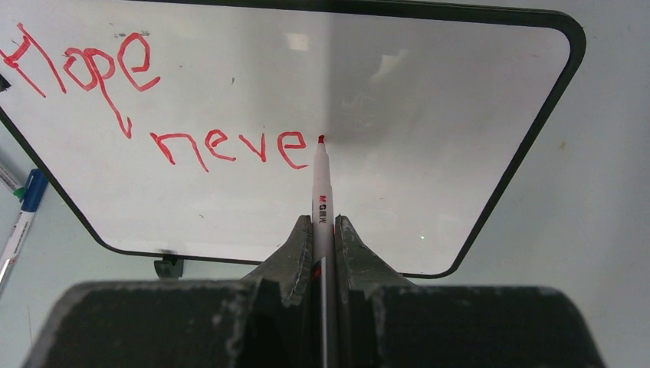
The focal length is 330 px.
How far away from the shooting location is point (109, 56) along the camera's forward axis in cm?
16.1

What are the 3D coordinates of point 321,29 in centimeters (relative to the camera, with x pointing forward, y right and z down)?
(14.5, -0.3, -6.9)

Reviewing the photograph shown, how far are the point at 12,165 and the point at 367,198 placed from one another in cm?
33.7

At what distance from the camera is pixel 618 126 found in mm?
311

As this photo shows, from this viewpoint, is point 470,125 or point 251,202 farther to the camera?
point 251,202

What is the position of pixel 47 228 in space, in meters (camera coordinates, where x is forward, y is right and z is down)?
(0.305, -0.263, 0.041)

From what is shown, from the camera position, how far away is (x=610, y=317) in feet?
1.010

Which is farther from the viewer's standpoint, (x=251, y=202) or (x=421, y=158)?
(x=251, y=202)

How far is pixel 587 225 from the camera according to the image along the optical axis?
309 mm

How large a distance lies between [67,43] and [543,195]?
372 mm

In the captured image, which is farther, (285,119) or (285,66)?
(285,119)

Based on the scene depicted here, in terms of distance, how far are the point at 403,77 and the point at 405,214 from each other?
4.02 inches

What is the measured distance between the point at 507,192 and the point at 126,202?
0.324 meters

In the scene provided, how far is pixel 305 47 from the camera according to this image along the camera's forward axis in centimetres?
15.1

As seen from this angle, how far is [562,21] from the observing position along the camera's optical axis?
0.135 m

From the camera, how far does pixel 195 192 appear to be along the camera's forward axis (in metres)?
0.228

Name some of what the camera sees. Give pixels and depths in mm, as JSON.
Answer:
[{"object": "white red-tipped marker", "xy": [322, 192], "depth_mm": 153}, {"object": "blue cap", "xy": [29, 192], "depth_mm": 300}]

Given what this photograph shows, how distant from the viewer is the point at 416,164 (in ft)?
0.641
